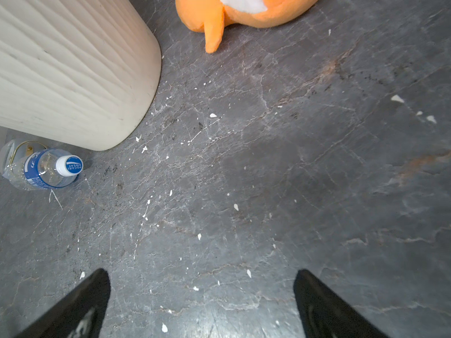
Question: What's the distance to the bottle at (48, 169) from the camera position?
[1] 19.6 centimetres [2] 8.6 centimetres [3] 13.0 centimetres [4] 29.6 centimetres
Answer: 4

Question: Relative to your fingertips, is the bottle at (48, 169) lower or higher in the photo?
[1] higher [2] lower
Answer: 1

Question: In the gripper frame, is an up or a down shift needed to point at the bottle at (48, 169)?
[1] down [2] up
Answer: 1

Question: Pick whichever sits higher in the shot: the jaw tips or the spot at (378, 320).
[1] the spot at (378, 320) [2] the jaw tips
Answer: 2

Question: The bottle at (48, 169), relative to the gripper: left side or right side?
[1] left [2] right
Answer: 1

